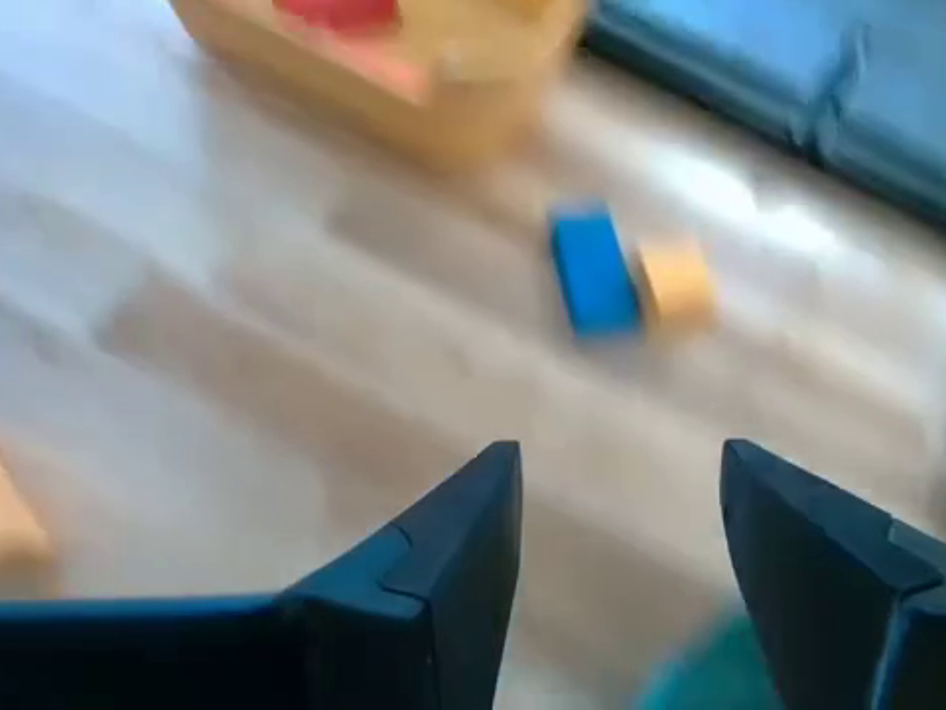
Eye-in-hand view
will need to grip the blue block at (602,302), how wide is it
A rough figure will do.
3 centimetres
Along its longest axis, how long is the blue block at (602,302)? A rough figure will do.
6 centimetres
how wide the orange block at (676,283) is? A rough figure will do.
3 centimetres
